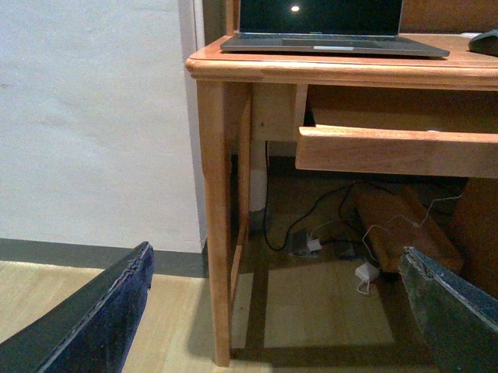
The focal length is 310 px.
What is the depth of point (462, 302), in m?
0.074
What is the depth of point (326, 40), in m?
0.481
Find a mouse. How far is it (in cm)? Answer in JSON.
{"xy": [485, 43], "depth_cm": 45.7}
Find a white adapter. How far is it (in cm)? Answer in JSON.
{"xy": [367, 272], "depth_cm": 99.7}
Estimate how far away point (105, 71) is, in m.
0.685
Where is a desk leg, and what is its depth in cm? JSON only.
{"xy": [222, 100], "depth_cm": 41.4}
